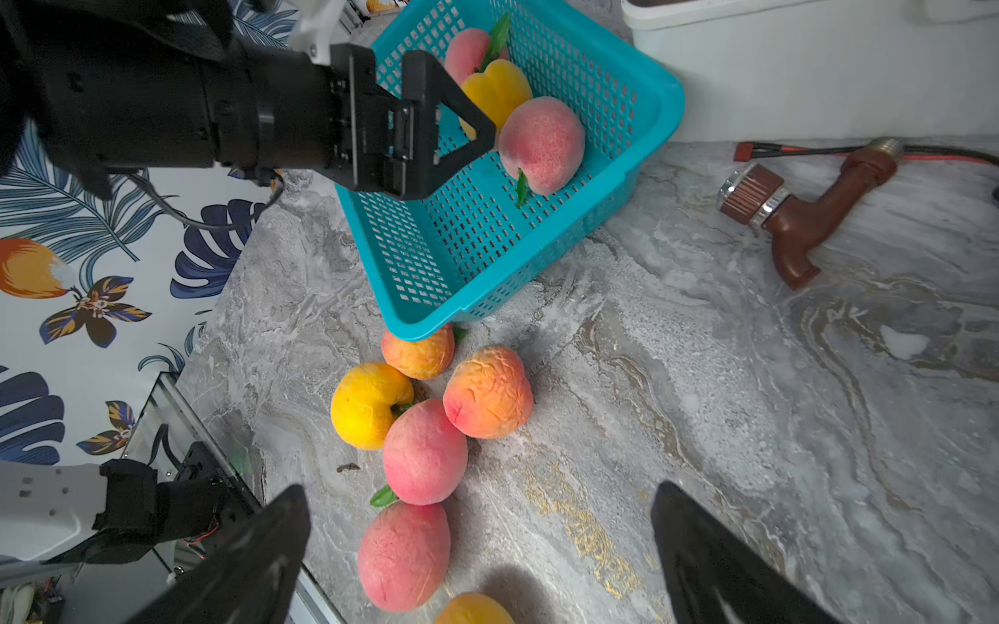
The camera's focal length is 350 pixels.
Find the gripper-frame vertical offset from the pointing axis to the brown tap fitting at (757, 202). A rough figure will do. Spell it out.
up: four centimetres
